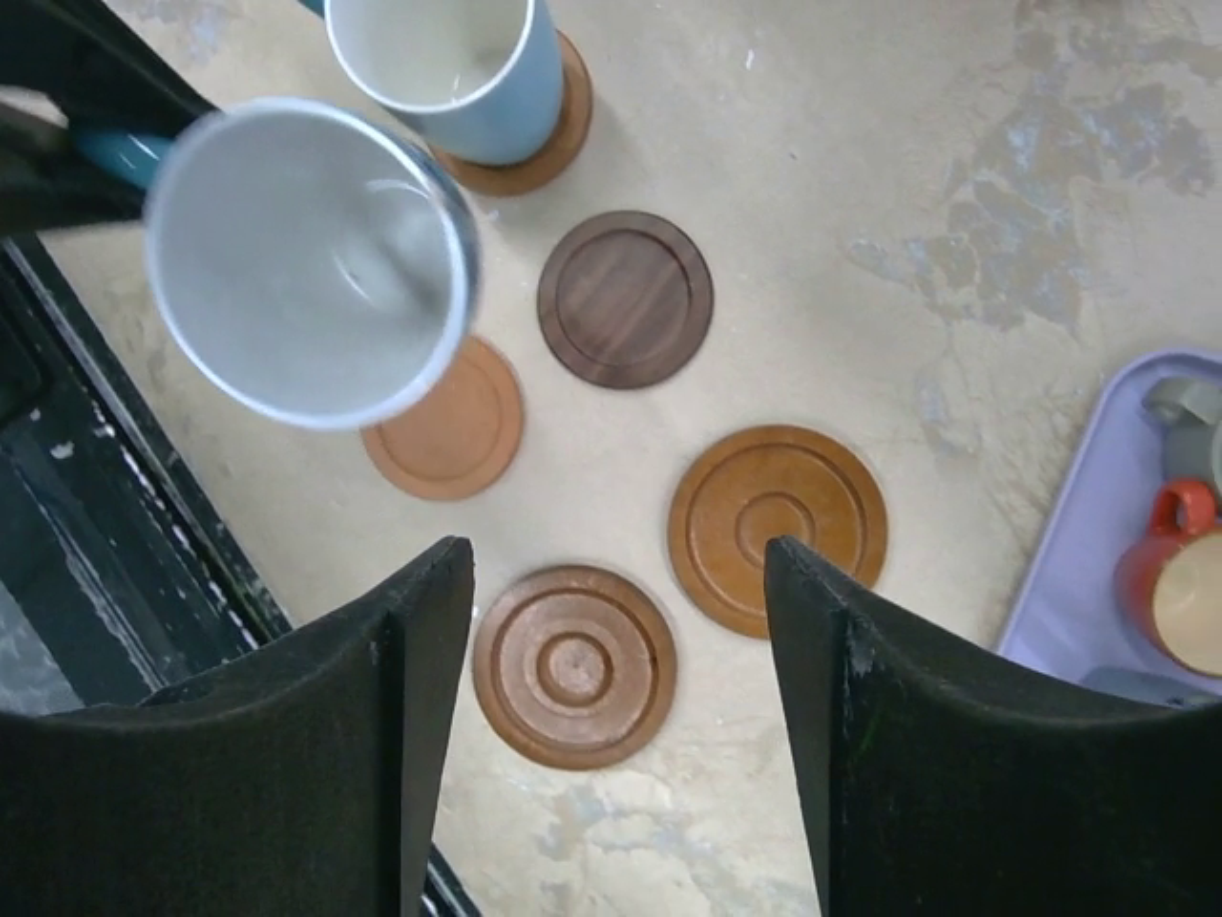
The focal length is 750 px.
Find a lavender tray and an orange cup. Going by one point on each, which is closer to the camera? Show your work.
Lavender tray: pixel (1066, 629), depth ≈ 37.0 cm
Orange cup: pixel (1169, 577), depth ≈ 31.3 cm
Comparison: 31.3 < 37.0
Answer: orange cup
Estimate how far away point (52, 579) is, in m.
0.43
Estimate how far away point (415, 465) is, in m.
0.40
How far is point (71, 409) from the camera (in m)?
0.43
